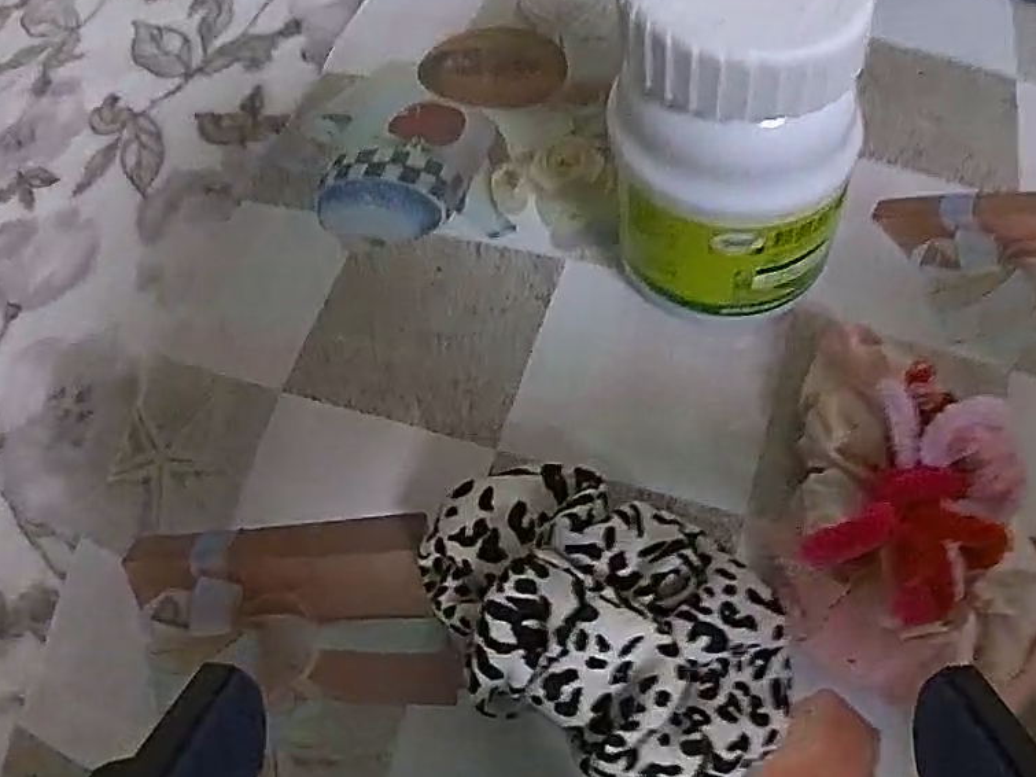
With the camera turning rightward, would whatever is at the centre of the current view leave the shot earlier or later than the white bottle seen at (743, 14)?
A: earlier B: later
A

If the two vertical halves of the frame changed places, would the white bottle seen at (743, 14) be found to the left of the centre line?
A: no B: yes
B

